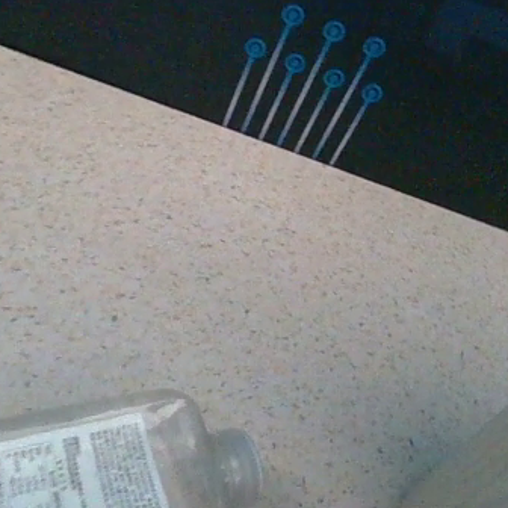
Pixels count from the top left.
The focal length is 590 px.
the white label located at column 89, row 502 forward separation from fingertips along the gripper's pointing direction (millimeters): 102
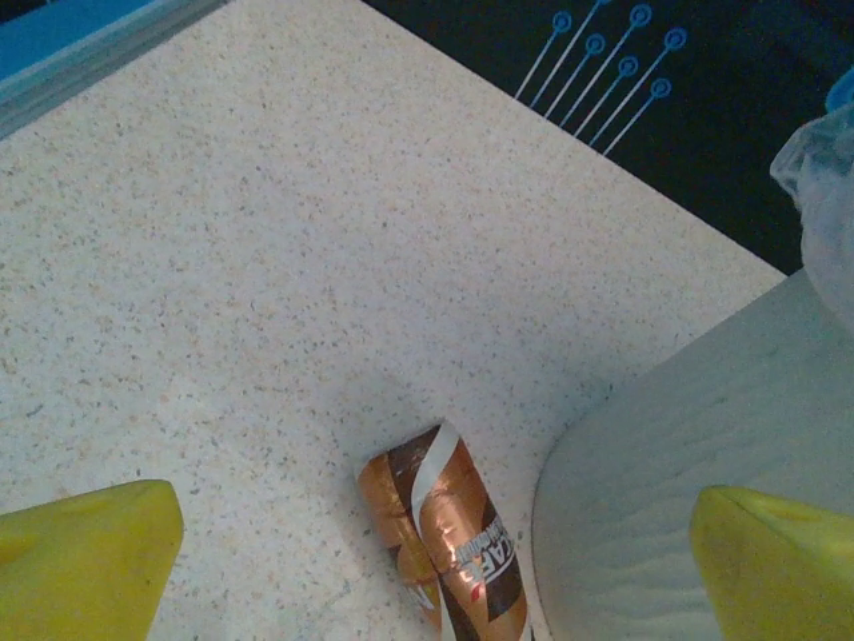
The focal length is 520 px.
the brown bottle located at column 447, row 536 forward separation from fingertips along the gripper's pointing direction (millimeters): 98
